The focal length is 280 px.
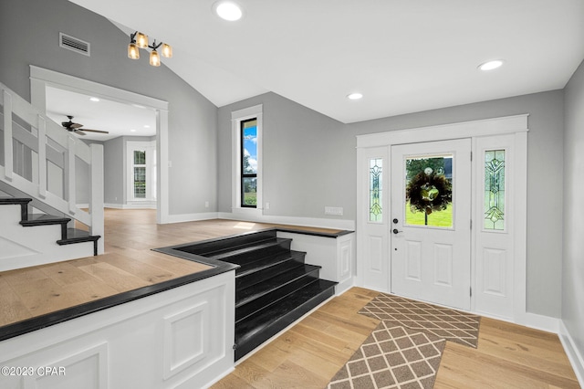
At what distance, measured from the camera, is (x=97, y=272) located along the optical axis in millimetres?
2012

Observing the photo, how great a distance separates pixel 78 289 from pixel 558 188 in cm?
418

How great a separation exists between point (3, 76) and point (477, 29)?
4743 millimetres

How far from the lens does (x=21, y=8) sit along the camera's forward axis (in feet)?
10.8

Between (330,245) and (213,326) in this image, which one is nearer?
(213,326)

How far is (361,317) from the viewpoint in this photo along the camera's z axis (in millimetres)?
3127

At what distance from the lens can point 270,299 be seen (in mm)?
2965

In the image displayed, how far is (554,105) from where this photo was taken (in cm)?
279

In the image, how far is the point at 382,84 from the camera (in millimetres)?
2646

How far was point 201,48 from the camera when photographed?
6.57 feet

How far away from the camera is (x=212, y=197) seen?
5855 millimetres

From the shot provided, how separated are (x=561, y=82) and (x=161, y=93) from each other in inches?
213

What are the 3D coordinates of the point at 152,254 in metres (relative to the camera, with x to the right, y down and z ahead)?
(-1.33, 0.57, 2.62)

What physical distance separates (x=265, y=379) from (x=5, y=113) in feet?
9.22

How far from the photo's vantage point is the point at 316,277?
385 cm

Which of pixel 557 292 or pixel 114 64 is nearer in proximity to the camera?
pixel 557 292

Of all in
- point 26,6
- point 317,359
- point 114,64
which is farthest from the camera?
point 114,64

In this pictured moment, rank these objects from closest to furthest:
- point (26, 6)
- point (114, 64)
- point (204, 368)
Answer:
point (204, 368), point (26, 6), point (114, 64)

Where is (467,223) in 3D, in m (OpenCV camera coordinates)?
(2.10, 0.34, 3.29)

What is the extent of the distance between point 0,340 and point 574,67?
13.3 feet

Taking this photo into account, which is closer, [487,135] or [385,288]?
[487,135]

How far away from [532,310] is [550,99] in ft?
7.23

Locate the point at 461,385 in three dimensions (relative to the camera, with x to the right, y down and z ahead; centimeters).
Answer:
(125, 142, 204)
